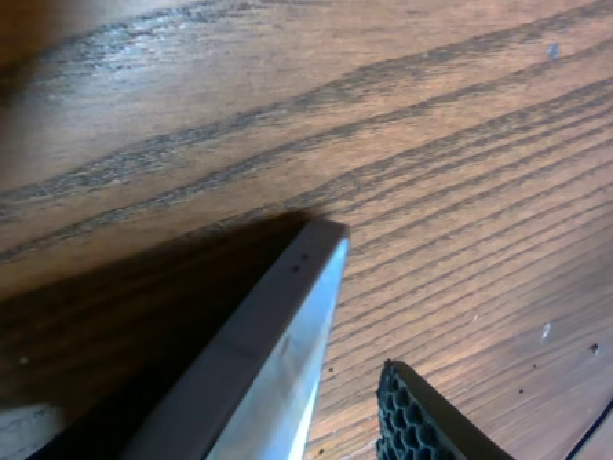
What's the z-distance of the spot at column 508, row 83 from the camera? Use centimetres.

11.3 centimetres

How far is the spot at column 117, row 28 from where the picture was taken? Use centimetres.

6.0 centimetres

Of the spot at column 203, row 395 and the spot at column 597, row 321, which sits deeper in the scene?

the spot at column 597, row 321

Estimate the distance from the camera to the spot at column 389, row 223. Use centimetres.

11.4 centimetres

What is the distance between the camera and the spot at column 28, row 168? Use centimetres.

6.2 centimetres

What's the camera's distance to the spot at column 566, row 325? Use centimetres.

22.0 centimetres

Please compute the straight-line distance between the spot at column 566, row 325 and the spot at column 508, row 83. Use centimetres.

15.1 centimetres

